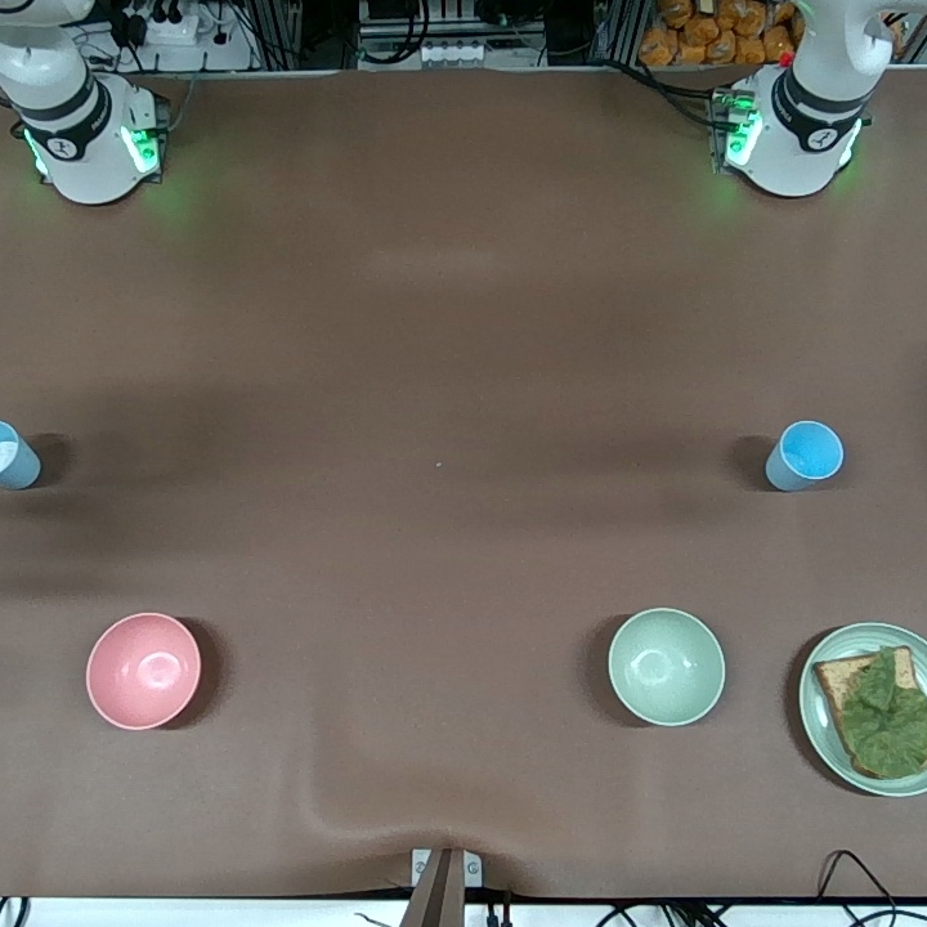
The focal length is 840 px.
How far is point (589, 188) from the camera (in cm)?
126.4
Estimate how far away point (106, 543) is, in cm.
109.9
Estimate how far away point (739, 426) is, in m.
1.132
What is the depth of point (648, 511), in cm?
109.6
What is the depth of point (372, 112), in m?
1.310
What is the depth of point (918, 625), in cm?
104.0
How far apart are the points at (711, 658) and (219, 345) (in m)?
0.777
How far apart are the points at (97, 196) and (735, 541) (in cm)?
104.9
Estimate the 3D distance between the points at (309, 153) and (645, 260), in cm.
53.8
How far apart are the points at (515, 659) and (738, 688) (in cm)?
26.9
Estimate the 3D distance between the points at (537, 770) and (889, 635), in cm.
46.0
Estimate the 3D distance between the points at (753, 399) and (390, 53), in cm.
149.0
